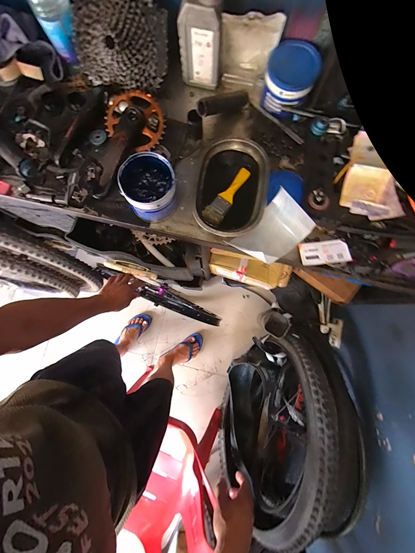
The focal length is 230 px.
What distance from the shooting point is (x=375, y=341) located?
0.780 meters

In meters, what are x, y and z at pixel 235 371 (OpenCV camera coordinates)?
(0.141, 0.483, 1.177)

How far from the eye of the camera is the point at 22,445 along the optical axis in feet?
0.800

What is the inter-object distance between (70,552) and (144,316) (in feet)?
3.638

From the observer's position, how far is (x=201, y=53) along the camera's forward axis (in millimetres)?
463

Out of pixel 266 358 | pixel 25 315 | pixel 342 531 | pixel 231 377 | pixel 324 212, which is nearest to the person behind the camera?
pixel 25 315

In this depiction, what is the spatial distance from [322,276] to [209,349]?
71.8 cm

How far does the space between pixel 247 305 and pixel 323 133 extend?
0.933 meters

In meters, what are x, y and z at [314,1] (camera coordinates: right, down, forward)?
(0.188, -0.482, 0.404)

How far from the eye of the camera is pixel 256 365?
1.048 metres

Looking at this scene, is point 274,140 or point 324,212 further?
point 274,140

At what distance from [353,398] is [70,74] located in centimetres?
123.7

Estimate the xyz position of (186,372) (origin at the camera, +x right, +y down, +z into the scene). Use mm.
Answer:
(-115, 520, 1251)

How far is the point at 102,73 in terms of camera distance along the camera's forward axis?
1.635ft

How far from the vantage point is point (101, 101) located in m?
0.495

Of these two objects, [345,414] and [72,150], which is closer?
[72,150]

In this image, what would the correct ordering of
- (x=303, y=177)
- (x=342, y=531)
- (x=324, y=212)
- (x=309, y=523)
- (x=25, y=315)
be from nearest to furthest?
(x=25, y=315) < (x=324, y=212) < (x=303, y=177) < (x=309, y=523) < (x=342, y=531)

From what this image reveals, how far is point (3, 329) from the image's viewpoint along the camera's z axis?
0.345 m

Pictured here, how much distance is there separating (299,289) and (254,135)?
65.9 cm

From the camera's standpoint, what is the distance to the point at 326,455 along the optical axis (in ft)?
2.061

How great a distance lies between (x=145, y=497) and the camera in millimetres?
816

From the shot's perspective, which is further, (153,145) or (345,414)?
(345,414)

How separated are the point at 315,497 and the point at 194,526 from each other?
0.371 metres
